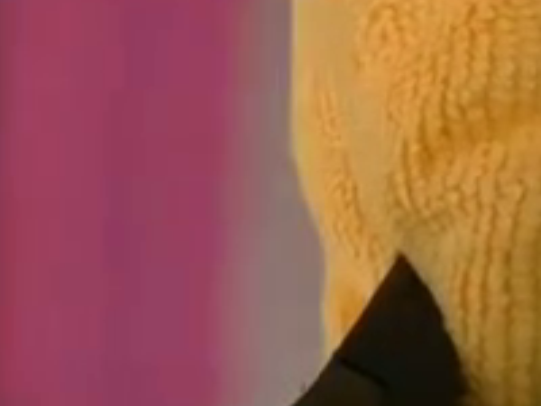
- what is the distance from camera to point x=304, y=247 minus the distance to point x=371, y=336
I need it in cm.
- 20.2 cm
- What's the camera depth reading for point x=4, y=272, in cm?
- 39.9 cm
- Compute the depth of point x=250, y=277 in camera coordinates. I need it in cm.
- 29.8 cm
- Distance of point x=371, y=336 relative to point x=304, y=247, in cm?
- 20.2 cm
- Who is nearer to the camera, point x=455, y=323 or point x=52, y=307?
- point x=455, y=323
